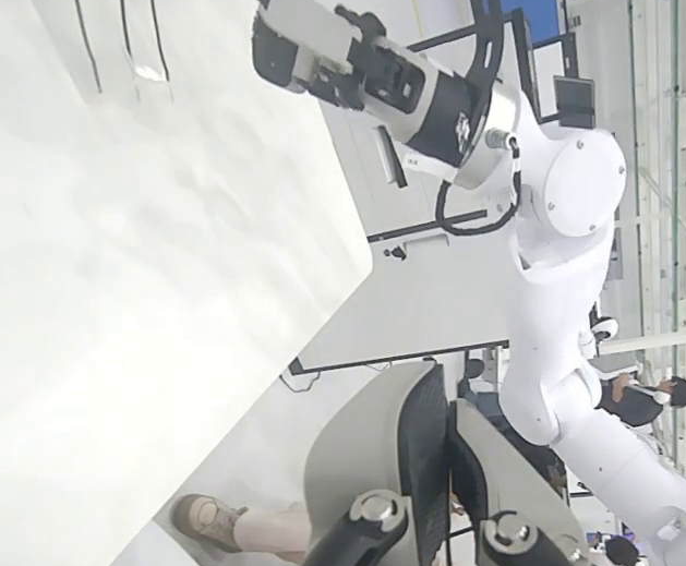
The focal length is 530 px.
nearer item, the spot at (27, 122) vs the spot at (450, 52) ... spot at (27, 122)
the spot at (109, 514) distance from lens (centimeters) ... 29.6
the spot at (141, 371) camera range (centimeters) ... 34.8
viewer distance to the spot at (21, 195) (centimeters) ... 32.1
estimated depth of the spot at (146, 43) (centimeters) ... 44.4
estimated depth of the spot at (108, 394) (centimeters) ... 32.3
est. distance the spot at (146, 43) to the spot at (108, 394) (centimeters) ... 26.5
